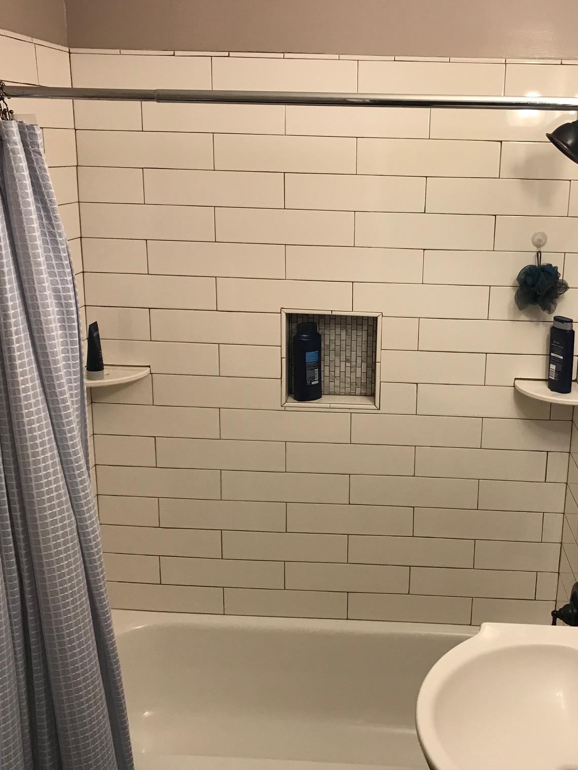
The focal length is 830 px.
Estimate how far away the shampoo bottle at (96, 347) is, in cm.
238.7
